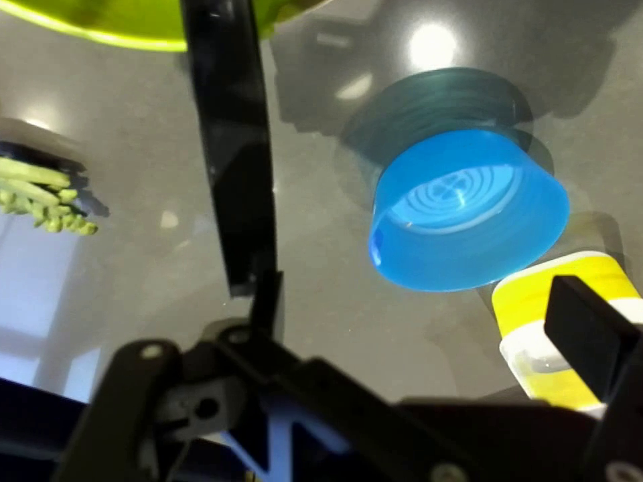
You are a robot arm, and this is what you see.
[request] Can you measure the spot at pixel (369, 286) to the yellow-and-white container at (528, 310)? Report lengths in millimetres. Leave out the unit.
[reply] 128
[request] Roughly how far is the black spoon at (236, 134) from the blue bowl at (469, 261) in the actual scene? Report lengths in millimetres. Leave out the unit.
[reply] 257
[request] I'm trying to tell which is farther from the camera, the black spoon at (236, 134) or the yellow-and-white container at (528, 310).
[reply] yellow-and-white container
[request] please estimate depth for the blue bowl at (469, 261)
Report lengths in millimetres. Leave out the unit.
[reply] 351
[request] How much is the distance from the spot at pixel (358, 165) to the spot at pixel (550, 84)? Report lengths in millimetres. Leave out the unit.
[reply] 119
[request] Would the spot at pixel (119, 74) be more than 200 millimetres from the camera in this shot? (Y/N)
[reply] Y.
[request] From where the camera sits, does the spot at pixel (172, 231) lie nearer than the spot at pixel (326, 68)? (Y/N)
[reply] N.
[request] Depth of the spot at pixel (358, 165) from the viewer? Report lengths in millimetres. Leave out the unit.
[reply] 313
